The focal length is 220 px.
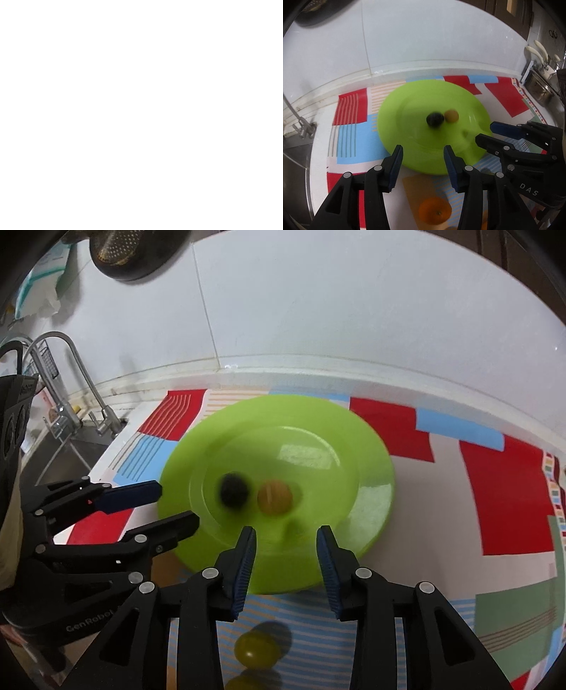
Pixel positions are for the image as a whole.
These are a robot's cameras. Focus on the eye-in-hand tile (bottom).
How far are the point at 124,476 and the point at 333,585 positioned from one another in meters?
0.269

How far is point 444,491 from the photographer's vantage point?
176 mm

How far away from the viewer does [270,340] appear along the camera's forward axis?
0.238 metres

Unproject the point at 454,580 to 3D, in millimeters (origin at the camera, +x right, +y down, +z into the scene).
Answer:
(139, 89, 123)

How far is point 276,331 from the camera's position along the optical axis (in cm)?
22.5

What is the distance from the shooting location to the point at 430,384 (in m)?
0.213

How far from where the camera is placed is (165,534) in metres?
0.109

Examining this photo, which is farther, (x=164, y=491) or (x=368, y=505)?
(x=164, y=491)

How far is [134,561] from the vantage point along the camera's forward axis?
0.262 feet

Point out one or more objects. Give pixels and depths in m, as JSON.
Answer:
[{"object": "yellow-green fruit", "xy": [255, 649], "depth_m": 0.098}]

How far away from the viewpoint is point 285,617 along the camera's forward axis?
129mm

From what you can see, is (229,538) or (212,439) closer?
(229,538)

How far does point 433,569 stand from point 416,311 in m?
0.253

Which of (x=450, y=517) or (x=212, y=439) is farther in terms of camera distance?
(x=212, y=439)

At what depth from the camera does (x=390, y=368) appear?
22.1 cm

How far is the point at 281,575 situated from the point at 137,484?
0.126 meters

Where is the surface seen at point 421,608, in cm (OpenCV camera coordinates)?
(4.6, 4.6, 5.2)

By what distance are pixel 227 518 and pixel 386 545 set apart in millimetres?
134
